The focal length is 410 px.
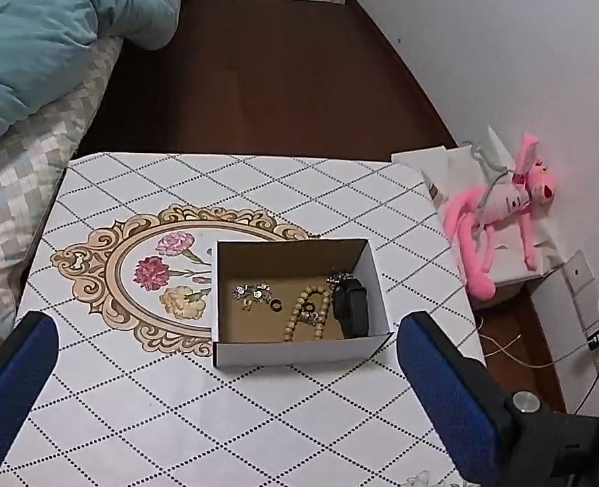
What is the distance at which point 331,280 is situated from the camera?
0.498 metres

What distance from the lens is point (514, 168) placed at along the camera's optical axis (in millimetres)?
923

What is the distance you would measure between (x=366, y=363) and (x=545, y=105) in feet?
2.722

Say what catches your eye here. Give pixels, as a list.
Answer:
- beige bead bracelet (304, 310)
- black band (351, 308)

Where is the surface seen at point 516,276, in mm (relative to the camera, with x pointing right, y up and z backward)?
(515, -89, -877)

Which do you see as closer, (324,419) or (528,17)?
(324,419)

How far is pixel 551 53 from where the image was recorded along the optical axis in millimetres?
801

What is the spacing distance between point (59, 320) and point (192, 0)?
2168 millimetres

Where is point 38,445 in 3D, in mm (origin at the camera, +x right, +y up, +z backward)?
(-250, -217, -320)

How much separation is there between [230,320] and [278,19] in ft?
6.332

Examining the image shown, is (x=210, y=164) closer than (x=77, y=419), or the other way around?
(x=77, y=419)

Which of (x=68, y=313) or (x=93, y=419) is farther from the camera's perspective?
(x=68, y=313)

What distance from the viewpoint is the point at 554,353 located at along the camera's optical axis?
0.880 m

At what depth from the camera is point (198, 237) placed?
1.687 feet

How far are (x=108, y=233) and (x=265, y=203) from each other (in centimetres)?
21.6

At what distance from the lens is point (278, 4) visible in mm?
2067

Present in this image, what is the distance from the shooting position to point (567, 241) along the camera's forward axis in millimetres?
846

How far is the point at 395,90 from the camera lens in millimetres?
1648
